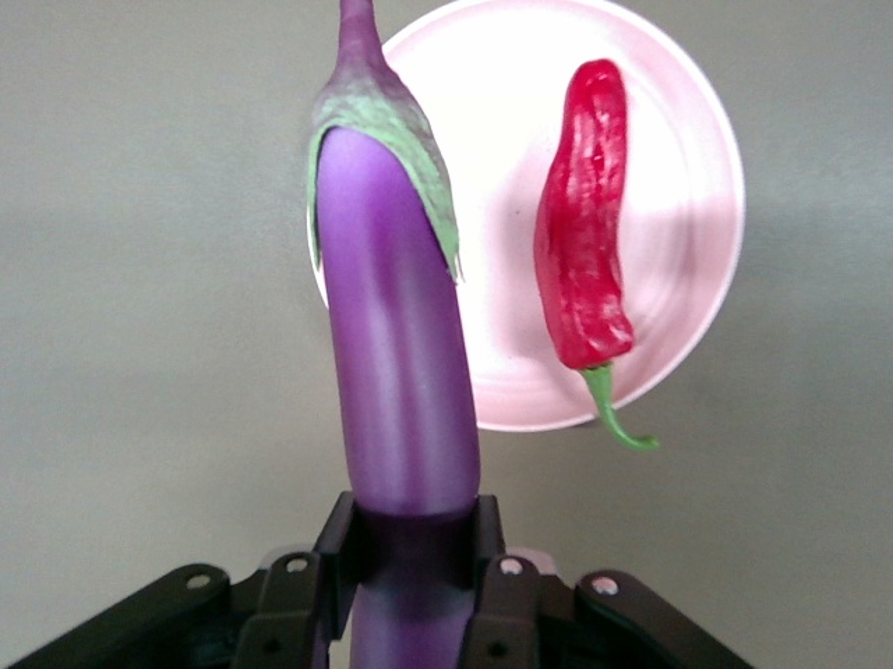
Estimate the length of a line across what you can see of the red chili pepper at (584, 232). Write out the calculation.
Actual size: about 15.5 cm
Opposite edges: (571, 79), (601, 419)
Size in the image = sqrt((601 - 571)^2 + (419 - 79)^2) = 341 px
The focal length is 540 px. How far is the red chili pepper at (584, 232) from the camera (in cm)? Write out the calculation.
Depth = focal length * actual size / size in the image = 540 * 15.5 / 341 = 24.5 cm
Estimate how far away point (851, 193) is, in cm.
25.9
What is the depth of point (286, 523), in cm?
31.7
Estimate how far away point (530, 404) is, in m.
0.277
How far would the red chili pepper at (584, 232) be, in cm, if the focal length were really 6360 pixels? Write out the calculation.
Depth = focal length * actual size / size in the image = 6360 * 15.5 / 341 = 289.1 cm
